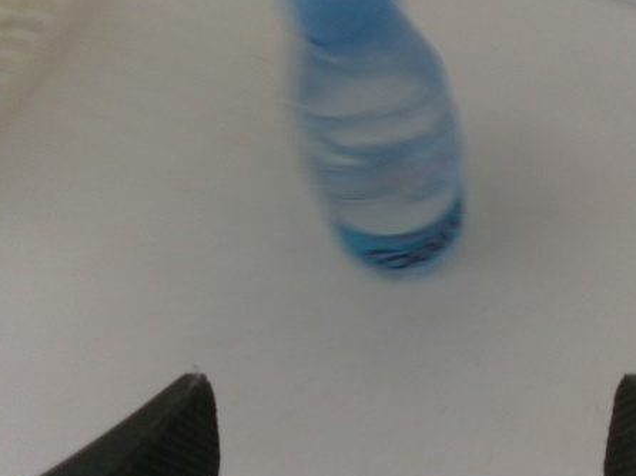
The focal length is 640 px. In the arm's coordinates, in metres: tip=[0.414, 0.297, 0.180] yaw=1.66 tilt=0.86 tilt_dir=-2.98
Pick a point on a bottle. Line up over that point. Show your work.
Bottle: pixel (384, 153)
Spot straight below the gripper: below the picture
Error right in the picture ≈ -0.008 m
Error up in the picture ≈ 0.110 m
Picture right, in the arm's axes = (cos(yaw), sin(yaw)) = (cos(1.66), sin(1.66)) = (-0.089, 0.996)
Picture up, in the arm's axes = (-sin(yaw), cos(yaw)) = (-0.996, -0.089)
Move = error right × picture right + error up × picture up = -0.008 × (-0.089, 0.996) + 0.110 × (-0.996, -0.089) = (-0.109, -0.018) m
New position = tip + move = (0.414, 0.297) + (-0.109, -0.018) = (0.305, 0.279) m
Length of the move = √((-0.109)² + (-0.018)²) = 0.110 m
Already lined up (within 0.02 m)? 0.110 ≥ 0.02, so no
